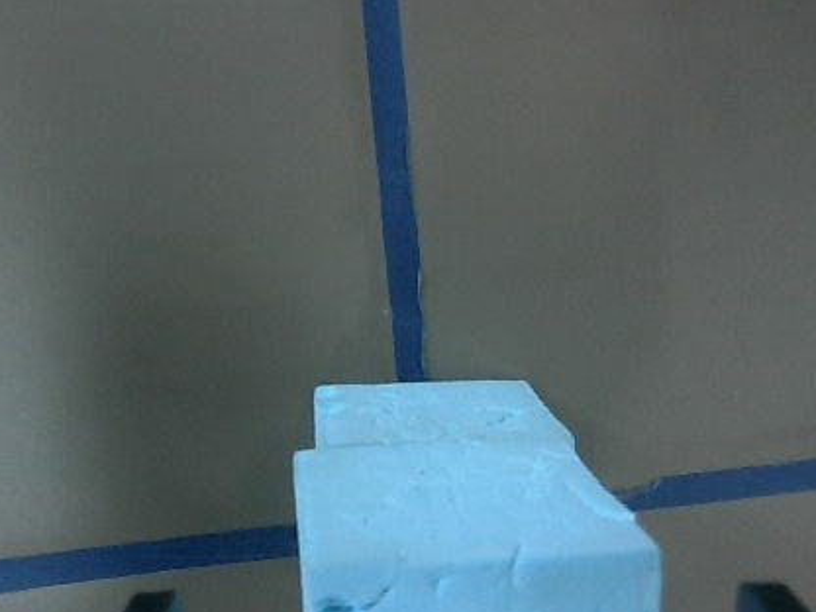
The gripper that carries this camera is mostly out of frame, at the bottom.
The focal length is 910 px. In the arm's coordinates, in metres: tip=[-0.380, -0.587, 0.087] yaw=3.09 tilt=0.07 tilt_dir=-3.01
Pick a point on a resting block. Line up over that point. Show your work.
Resting block: at (483, 583)
Where the gripper would land: (452, 608)
Offset right in the picture ≈ 0.004 m
Offset up in the picture ≈ 0.009 m
Picture right, in the arm's axes = (cos(yaw), sin(yaw)) = (cos(3.09), sin(3.09)) = (-0.999, 0.052)
Picture up, in the arm's axes = (-sin(yaw), cos(yaw)) = (-0.052, -0.999)
Move = offset right × picture right + offset up × picture up = 0.004 × (-0.999, 0.052) + 0.009 × (-0.052, -0.999) = (-0.004, -0.009) m
Target = tip + move = (-0.380, -0.587) + (-0.004, -0.009) = (-0.384, -0.596) m
Distance to move = √((-0.004)² + (-0.009)²) = 0.010 m
Lined up already (within 0.02 m)? 0.010 < 0.02, so yes
